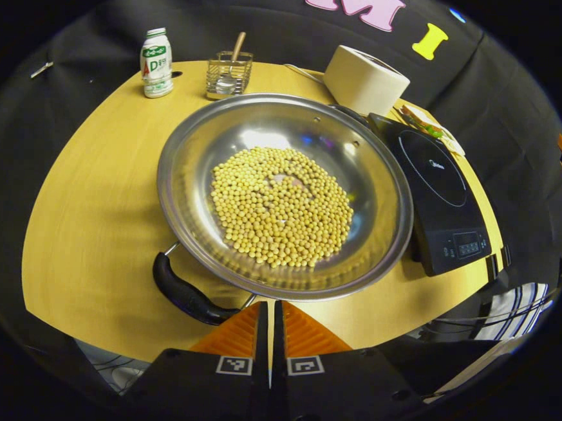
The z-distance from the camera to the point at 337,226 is 0.235m.
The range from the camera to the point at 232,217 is 0.211m.
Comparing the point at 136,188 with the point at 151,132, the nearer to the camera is the point at 136,188.
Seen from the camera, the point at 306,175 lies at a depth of 0.260m.
